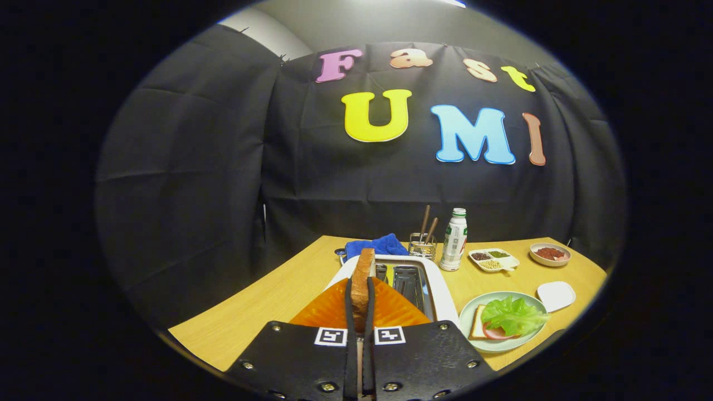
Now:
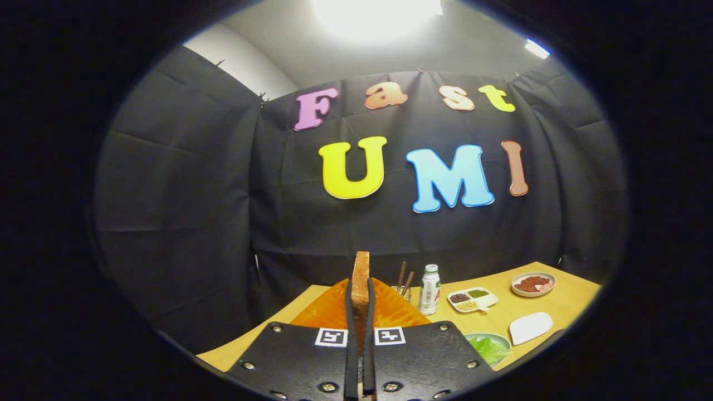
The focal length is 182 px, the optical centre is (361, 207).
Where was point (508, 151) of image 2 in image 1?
[528, 122]
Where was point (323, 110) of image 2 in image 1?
[347, 66]
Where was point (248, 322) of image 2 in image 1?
[248, 278]
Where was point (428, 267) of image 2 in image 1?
[455, 210]
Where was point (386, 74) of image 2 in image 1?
[411, 43]
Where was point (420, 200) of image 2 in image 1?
[443, 150]
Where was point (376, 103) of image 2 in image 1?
[401, 63]
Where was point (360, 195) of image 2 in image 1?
[383, 139]
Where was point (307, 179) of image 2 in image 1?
[328, 123]
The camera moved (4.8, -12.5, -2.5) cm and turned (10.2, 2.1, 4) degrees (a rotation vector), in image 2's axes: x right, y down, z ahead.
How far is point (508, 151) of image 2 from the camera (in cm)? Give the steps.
Same point in image 1: (528, 122)
Lens distortion: too large to triangulate
Estimated depth ≈ 60.1 cm
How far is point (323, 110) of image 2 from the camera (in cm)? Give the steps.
Same point in image 1: (347, 66)
Lens distortion: too large to triangulate
Estimated depth ≈ 82.9 cm
